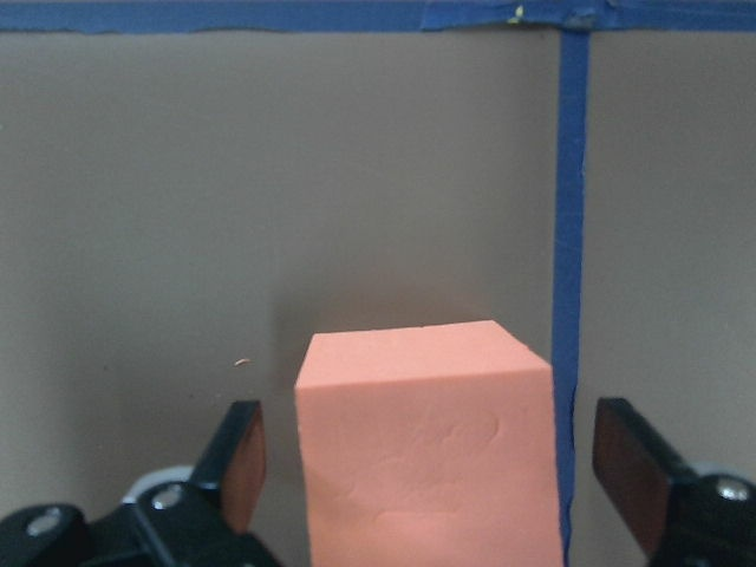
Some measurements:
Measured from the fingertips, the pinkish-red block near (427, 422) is 3.1 cm away.
